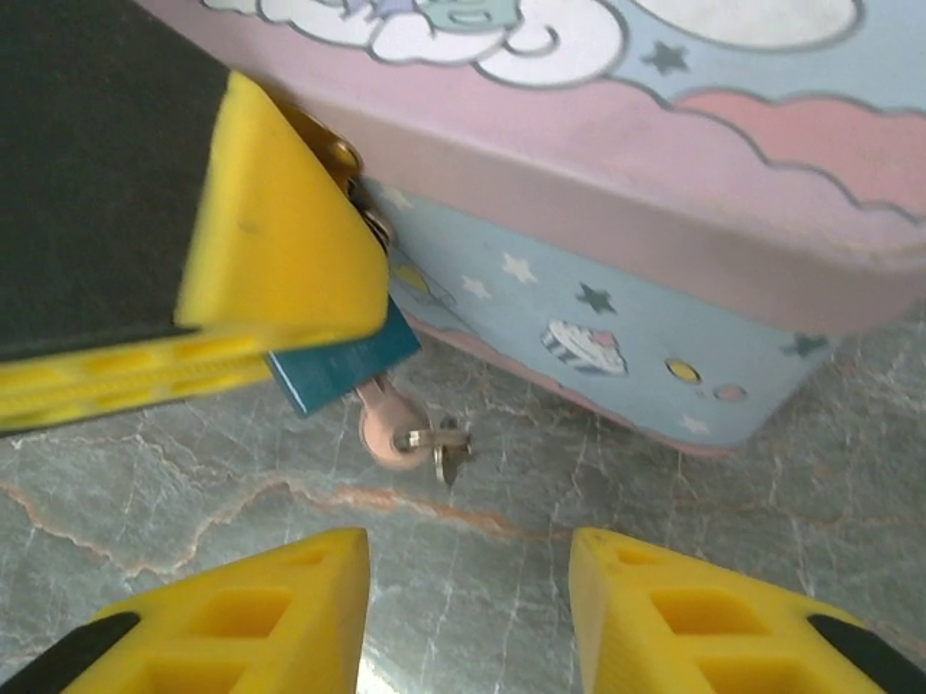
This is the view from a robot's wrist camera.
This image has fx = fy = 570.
[request] lateral offset of the pastel cartoon tin at (637, 174) from the gripper fingers (m)? Answer "None" if you can't see it.
[reply] 0.017 m right
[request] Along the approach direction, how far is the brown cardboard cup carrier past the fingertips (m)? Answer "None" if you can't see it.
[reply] None
[request] how do i move the hand so it points straight at the key at (391, 431), left/right and up/down
Measure in m. Answer "None" if you can't see it.
[reply] 0.013 m left and 0.018 m up
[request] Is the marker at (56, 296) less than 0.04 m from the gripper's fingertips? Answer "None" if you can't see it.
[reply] None
